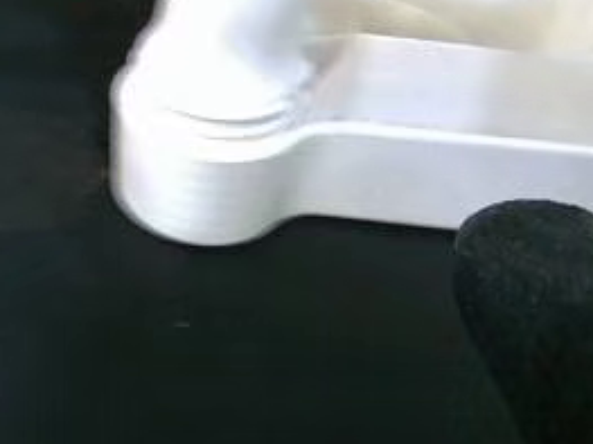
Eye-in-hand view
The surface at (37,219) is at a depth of 0.275 m.
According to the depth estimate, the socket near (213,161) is 0.256 m from the camera.
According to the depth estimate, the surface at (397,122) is 0.292 m from the camera.
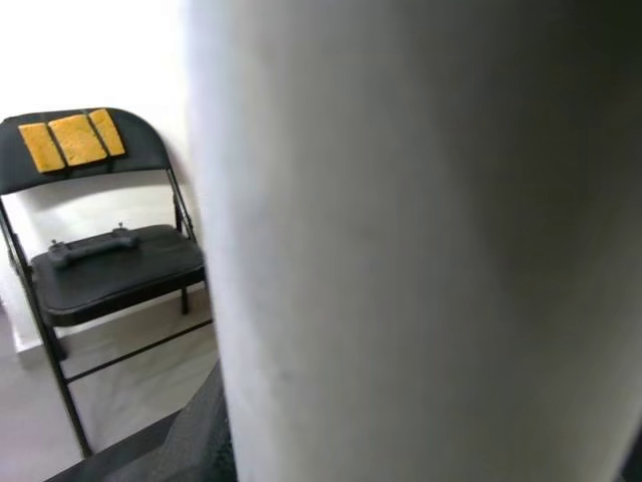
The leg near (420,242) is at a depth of 0.039 m.
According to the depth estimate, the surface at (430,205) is 0.038 m from the camera.
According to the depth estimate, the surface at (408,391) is 0.046 m from the camera.
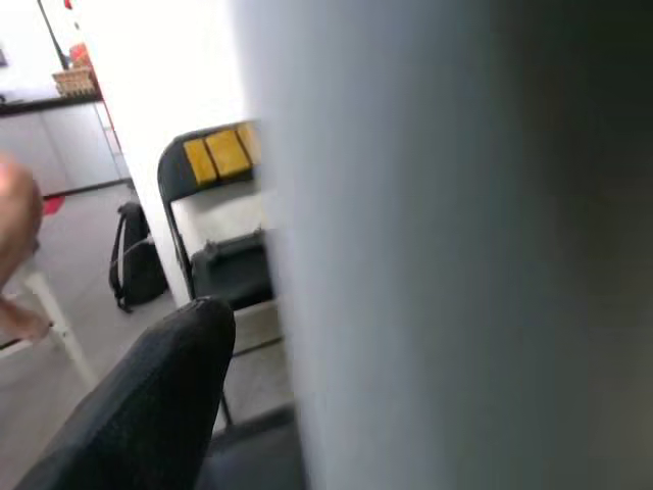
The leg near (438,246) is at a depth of 0.051 m.
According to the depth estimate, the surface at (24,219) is 0.915 m from the camera.
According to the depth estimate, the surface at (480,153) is 0.049 m from the camera.
